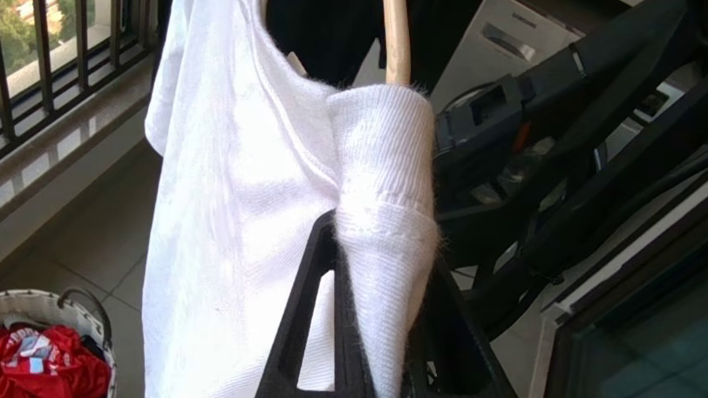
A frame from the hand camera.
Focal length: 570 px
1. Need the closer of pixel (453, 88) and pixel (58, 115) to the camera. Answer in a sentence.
Pixel (453, 88) and pixel (58, 115) differ in depth, and the closer of them is pixel (58, 115).
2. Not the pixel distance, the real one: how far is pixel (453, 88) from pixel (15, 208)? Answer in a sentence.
The 3D distance between pixel (453, 88) and pixel (15, 208) comes to 117 cm.
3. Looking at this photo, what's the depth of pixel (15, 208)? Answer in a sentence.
The z-distance from the camera to pixel (15, 208) is 124 cm.
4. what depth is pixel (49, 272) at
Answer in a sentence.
Pixel (49, 272) sits 141 cm from the camera.
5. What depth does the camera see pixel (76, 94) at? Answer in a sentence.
The photo places pixel (76, 94) at a depth of 143 cm.
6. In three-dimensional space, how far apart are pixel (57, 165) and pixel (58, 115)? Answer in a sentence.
distance from pixel (57, 165) to pixel (58, 115) is roughly 14 cm
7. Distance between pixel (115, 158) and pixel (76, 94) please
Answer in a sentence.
Pixel (115, 158) and pixel (76, 94) are 22 cm apart.
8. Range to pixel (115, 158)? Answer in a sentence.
The distance from the camera to pixel (115, 158) is 159 cm.
